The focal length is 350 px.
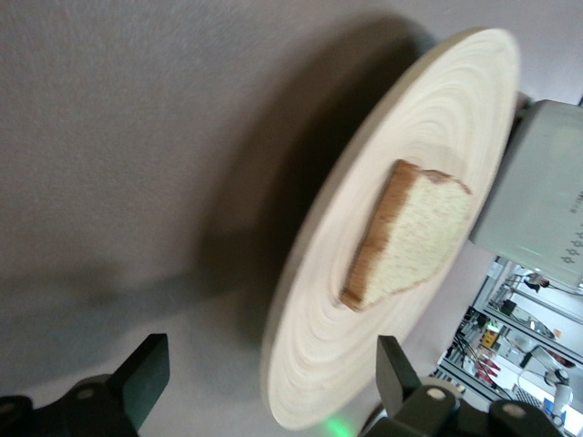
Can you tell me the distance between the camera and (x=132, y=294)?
14.4cm

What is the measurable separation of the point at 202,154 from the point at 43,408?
9.8 cm

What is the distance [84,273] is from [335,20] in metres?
0.151

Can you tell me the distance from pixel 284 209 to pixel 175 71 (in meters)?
0.096

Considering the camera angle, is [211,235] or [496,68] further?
[496,68]

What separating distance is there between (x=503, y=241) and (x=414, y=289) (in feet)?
0.883

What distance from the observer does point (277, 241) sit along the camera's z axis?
20.4cm

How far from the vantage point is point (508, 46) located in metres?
0.217

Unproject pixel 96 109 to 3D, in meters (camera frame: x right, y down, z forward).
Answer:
(-0.060, -0.034, 0.105)

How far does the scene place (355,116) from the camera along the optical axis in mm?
209

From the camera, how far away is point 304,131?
0.180 metres

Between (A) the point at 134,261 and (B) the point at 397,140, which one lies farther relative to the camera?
(B) the point at 397,140

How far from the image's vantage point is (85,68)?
0.324ft

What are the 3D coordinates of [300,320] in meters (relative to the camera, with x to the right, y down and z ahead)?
(0.004, 0.062, 0.224)

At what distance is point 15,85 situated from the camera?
89 millimetres

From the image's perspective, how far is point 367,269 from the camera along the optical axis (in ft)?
0.857

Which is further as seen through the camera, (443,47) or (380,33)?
(380,33)

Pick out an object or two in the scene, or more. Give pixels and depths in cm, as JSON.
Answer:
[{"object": "toast", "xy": [410, 237], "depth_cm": 27.7}]
